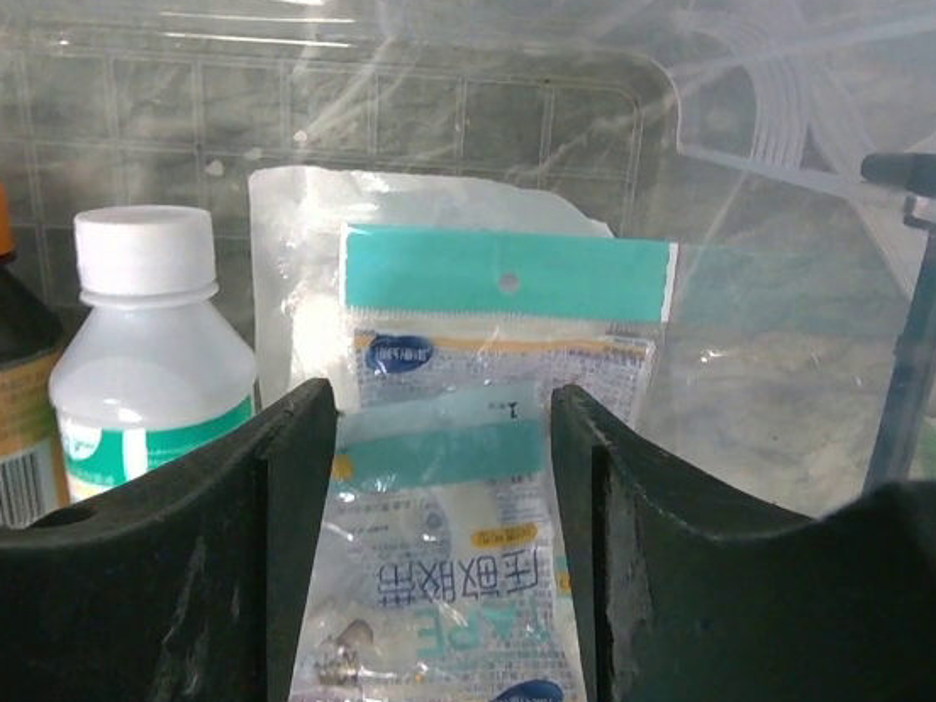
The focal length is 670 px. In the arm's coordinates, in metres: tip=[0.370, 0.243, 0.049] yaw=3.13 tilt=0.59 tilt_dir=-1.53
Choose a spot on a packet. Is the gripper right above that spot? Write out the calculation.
Packet: at (440, 619)
Going straight down, the gripper lands at: (455, 386)
Offset right in the image: about -0.001 m
Offset up in the image: about -0.044 m
Image right, in the arm's axes = (cos(yaw), sin(yaw)) = (cos(3.13), sin(3.13)) = (-1.000, 0.012)
Image up, in the arm's axes = (-sin(yaw), cos(yaw)) = (-0.012, -1.000)
Move = offset right * image right + offset up * image up = -0.001 * (-1.000, 0.012) + (-0.044) * (-0.012, -1.000) = (0.002, 0.044) m
Target = tip + move = (0.370, 0.243) + (0.002, 0.044) = (0.372, 0.287) m
Length of the move = sqrt(0.002^2 + 0.044^2) = 0.044 m
Lined up (within 0.02 m)? 0.044 >= 0.02, so no
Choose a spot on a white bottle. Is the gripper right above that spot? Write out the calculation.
White bottle: at (153, 382)
Going straight down, the gripper lands at: (455, 386)
Offset right in the image: about -0.065 m
Offset up in the image: about 0.002 m
Image right, in the arm's axes = (cos(yaw), sin(yaw)) = (cos(3.13), sin(3.13)) = (-1.000, 0.012)
Image up, in the arm's axes = (-sin(yaw), cos(yaw)) = (-0.012, -1.000)
Move = offset right * image right + offset up * image up = -0.065 * (-1.000, 0.012) + 0.002 * (-0.012, -1.000) = (0.065, -0.003) m
Target = tip + move = (0.370, 0.243) + (0.065, -0.003) = (0.435, 0.240) m
Length of the move = sqrt(0.065^2 + (-0.003)^2) = 0.065 m
Lined up (within 0.02 m)? 0.065 >= 0.02, so no
